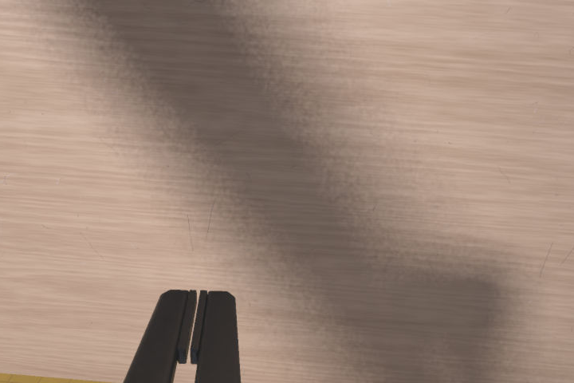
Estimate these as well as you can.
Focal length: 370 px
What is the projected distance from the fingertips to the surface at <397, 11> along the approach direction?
0.098 meters.
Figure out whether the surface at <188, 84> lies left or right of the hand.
Left.
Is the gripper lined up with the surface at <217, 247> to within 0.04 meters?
Nope.
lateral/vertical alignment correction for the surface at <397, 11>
Right: 0.072 meters and up: 0.062 meters.
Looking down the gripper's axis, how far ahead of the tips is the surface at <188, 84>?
0.102 meters.
